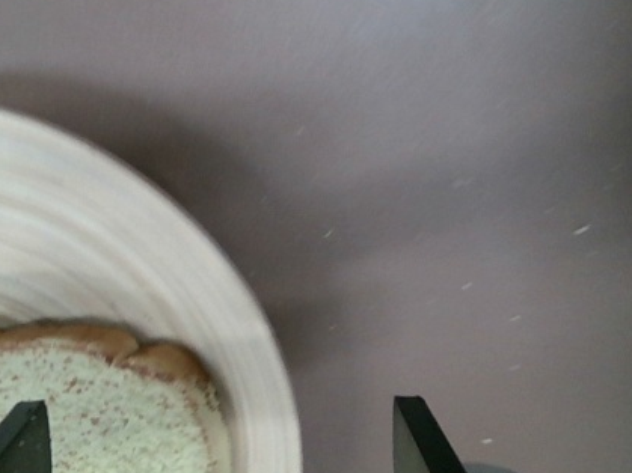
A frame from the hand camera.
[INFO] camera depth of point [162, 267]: 23 cm
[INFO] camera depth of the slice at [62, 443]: 24 cm
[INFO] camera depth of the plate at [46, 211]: 22 cm
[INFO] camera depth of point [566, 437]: 30 cm
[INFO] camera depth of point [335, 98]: 24 cm
